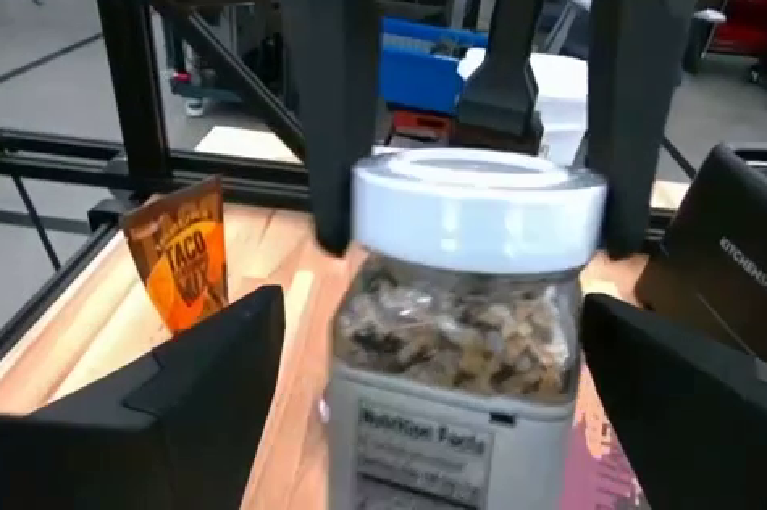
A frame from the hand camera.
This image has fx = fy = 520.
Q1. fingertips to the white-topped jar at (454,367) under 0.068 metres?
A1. yes

